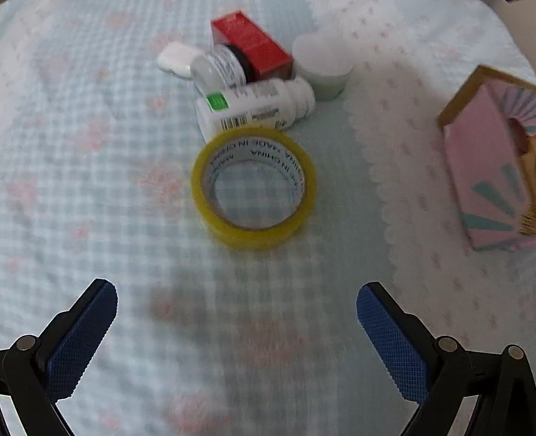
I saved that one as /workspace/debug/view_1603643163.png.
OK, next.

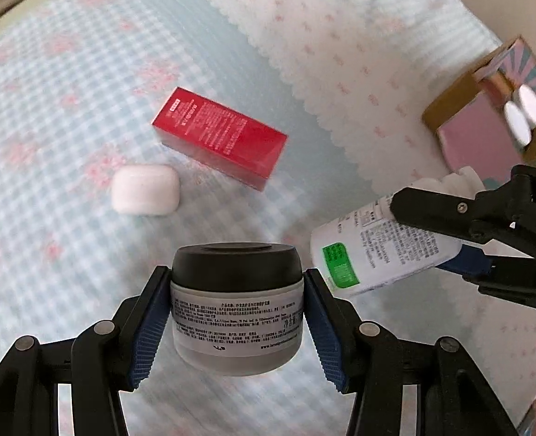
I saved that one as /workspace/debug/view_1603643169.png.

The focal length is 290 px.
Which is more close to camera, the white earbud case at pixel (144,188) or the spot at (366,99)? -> white earbud case at pixel (144,188)
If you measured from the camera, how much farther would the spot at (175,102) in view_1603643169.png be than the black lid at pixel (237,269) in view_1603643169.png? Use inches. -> 4.8
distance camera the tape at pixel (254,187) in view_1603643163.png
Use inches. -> 9.4
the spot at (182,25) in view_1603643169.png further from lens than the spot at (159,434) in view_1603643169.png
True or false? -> true
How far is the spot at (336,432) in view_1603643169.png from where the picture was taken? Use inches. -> 8.0
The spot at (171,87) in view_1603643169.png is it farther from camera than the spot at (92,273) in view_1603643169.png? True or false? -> true
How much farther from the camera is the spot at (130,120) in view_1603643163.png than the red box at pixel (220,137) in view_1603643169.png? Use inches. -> 1.4
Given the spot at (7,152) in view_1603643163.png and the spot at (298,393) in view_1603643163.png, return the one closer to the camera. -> spot at (298,393) in view_1603643163.png
